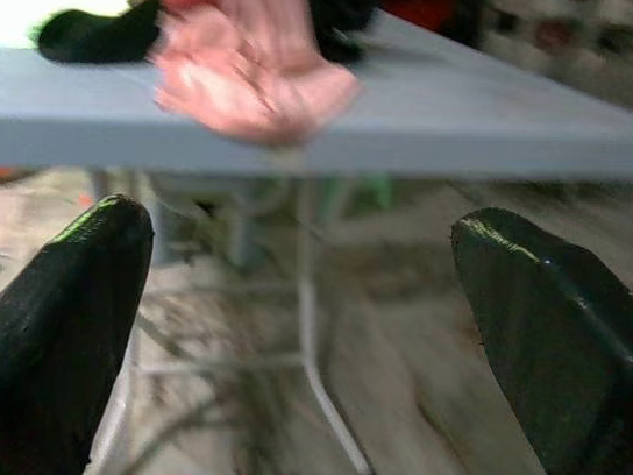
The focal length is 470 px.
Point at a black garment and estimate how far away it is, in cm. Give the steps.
Position in the image: (75, 35)
Endpoints: (38, 48), (156, 25)
Size in the image = √((156 - 38)² + (48 - 25)²) = 120 px
Physical size ≈ 10.6 cm
Depth = focal length × physical size / size in the image = 470 × 10.6 / 120 = 41.5 cm
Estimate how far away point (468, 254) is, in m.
0.096
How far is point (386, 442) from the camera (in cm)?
88.0
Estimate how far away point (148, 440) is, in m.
0.857
